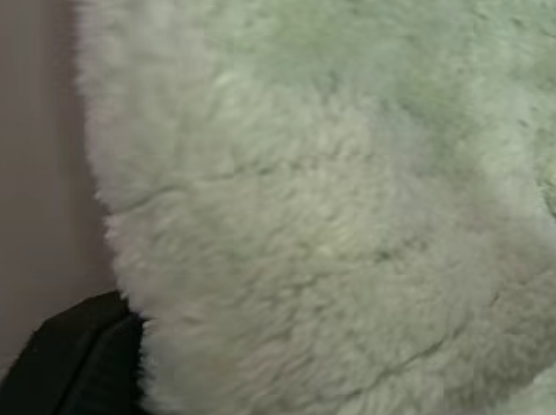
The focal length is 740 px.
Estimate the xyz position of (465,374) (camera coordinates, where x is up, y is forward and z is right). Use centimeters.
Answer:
(-2.0, 8.4, 2.2)

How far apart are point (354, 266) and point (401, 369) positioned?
13 mm

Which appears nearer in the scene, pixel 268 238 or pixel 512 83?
pixel 268 238

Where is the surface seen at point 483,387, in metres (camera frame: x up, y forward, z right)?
(-0.022, 0.086, 0.025)

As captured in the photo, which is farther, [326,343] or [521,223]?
[521,223]

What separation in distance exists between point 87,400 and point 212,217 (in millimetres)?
21

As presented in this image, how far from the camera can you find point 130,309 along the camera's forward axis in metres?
0.075

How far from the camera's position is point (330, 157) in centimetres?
8.0

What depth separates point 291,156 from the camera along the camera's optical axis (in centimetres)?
7.7

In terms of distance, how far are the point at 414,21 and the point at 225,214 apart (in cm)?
4.1

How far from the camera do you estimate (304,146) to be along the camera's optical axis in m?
0.078

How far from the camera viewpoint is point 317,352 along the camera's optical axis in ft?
0.245

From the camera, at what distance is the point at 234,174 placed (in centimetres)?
7.4

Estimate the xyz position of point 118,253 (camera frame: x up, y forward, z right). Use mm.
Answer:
(-5, 76, -16)

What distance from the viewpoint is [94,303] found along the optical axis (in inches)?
3.00

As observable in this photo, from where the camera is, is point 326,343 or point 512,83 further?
point 512,83

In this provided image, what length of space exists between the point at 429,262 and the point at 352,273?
1.3cm

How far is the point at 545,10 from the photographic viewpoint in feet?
0.394

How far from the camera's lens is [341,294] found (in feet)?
0.250
